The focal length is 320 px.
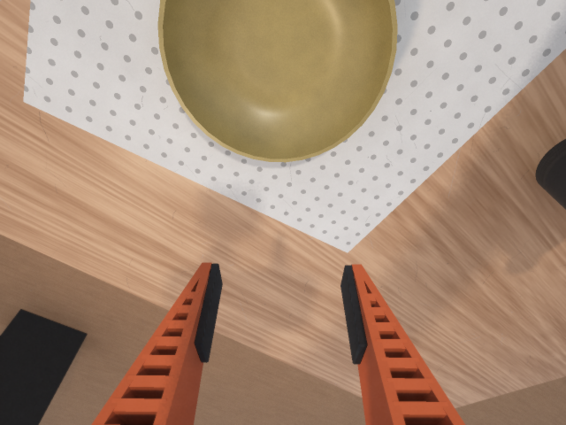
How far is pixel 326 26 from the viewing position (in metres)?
0.219

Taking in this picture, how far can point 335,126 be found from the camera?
244 millimetres

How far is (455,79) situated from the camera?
244 mm

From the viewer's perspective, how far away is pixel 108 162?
0.977 feet

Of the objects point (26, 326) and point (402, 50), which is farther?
point (26, 326)

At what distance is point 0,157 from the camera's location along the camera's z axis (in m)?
0.297

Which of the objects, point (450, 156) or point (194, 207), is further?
point (194, 207)

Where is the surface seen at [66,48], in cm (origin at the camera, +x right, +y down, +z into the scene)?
(-16.1, -12.2, 23.6)

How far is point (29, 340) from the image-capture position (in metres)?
1.683

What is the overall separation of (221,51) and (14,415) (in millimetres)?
2048

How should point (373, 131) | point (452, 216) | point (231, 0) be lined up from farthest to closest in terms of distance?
1. point (452, 216)
2. point (373, 131)
3. point (231, 0)

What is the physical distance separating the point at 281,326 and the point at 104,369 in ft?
7.562

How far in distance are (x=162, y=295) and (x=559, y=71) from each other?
1.542ft

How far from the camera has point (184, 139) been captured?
0.921 ft

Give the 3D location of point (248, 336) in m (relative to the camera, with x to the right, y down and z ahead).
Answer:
(-0.053, 0.190, 0.489)

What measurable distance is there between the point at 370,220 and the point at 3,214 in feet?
1.293

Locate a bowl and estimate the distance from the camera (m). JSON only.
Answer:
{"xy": [278, 70], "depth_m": 0.238}

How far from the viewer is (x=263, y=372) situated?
2161 millimetres
